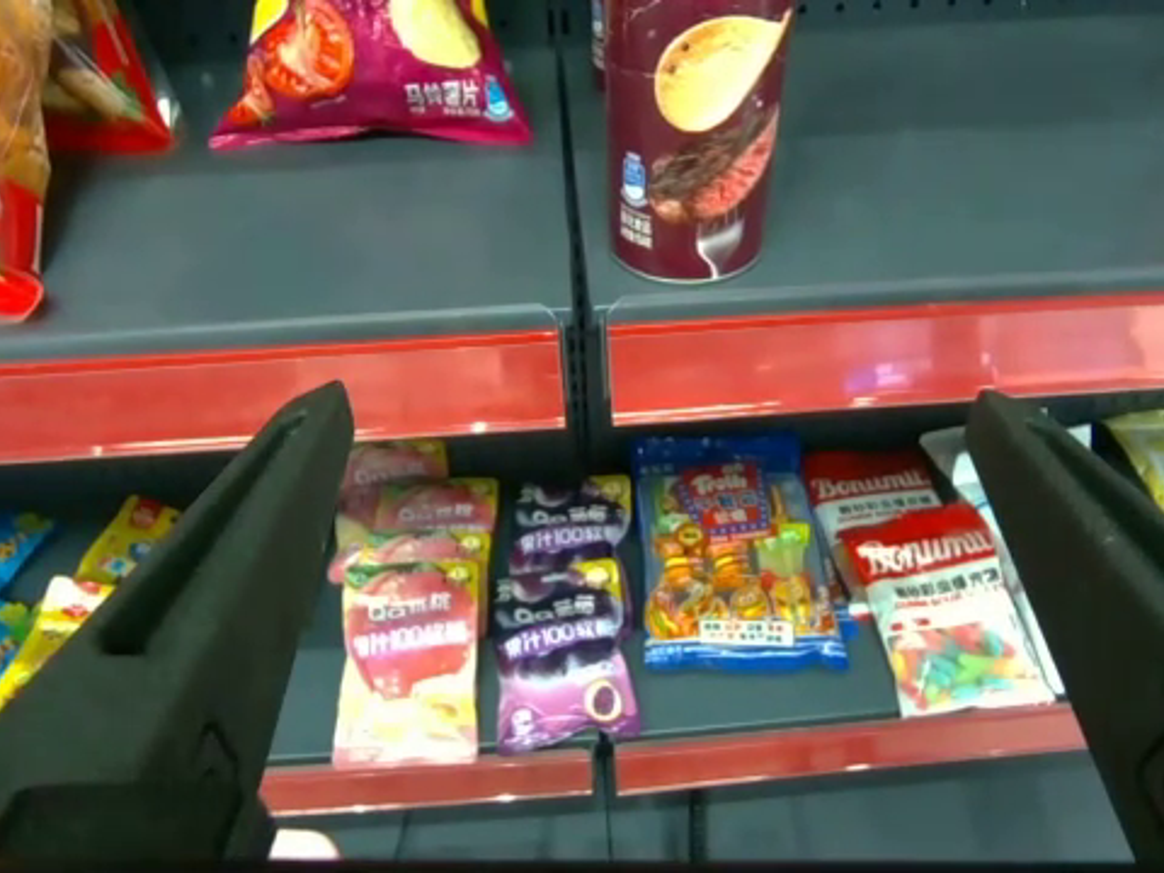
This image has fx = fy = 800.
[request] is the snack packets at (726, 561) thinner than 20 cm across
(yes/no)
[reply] yes
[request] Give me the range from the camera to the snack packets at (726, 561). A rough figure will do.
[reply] 68 cm
